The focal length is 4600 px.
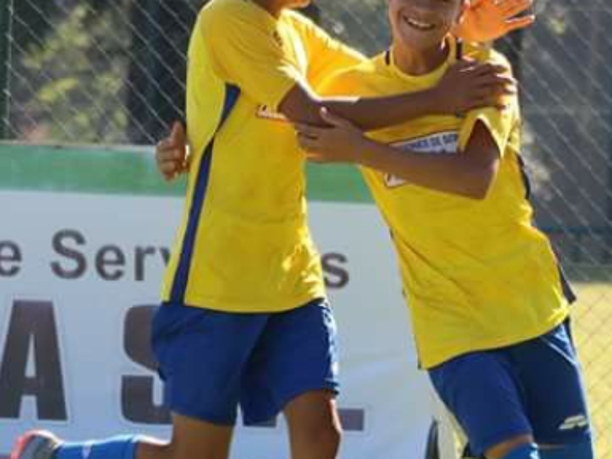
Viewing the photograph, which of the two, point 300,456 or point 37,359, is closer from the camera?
point 300,456

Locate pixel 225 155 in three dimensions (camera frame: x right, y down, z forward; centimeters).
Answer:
(-21, -19, 1178)

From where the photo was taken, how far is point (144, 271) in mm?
16796

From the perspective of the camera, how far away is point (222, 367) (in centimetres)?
1187

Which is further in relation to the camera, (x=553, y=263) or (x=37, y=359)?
(x=37, y=359)

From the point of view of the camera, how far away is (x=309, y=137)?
11329mm

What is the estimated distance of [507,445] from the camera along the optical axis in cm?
1141

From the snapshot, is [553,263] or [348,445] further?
[348,445]

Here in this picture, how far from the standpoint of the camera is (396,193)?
11.9 metres

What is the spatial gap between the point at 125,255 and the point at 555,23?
2594cm

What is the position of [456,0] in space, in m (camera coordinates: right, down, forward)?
(0.38, -0.58, 11.65)

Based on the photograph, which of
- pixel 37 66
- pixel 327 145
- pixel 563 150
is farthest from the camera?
pixel 563 150

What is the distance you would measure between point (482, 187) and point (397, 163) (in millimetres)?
233

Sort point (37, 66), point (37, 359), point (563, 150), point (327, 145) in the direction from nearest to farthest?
1. point (327, 145)
2. point (37, 359)
3. point (37, 66)
4. point (563, 150)

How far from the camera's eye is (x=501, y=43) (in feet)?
104

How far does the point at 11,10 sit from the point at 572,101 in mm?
30985

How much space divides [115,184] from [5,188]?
0.40 metres

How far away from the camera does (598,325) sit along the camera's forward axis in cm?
3140

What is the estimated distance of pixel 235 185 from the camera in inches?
464

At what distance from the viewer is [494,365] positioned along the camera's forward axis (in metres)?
11.7

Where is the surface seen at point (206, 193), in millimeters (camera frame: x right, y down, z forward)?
(-257, -92, 11850)

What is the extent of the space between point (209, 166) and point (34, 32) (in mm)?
9739

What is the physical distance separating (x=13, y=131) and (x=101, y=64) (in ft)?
24.7
